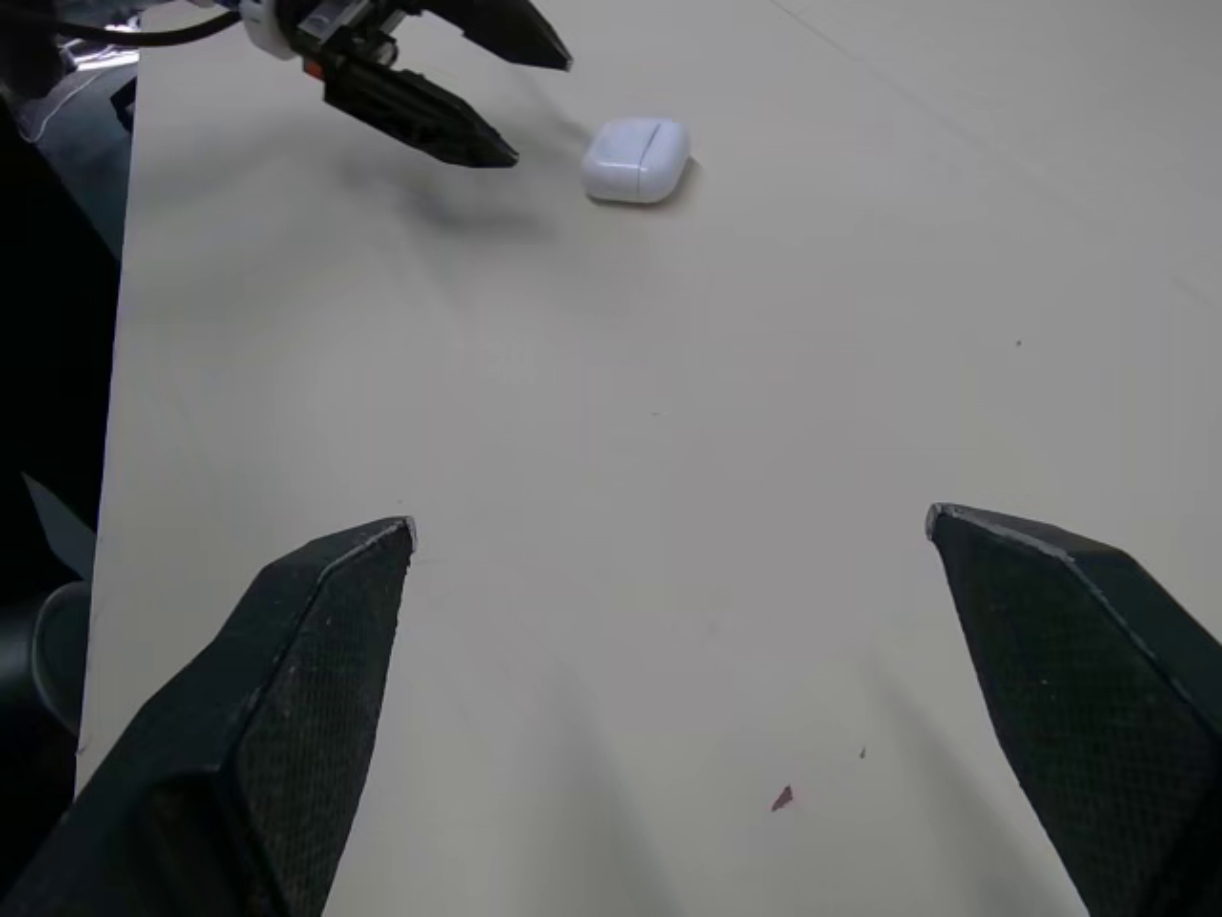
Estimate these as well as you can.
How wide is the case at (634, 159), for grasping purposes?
46 millimeters.

